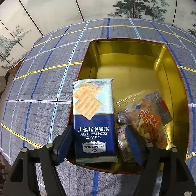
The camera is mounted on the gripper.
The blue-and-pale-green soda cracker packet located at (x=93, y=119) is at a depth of 0.113 m.
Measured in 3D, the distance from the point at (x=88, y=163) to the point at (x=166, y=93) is 0.189 m.
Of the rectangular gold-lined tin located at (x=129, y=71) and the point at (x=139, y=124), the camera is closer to the point at (x=139, y=124).
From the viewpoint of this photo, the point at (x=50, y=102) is 0.198 m away.
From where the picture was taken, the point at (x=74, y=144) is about 0.105 m away.
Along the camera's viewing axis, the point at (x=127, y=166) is 0.103 m out.
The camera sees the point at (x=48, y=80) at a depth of 0.228 m.
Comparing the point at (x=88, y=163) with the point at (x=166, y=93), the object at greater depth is the point at (x=166, y=93).
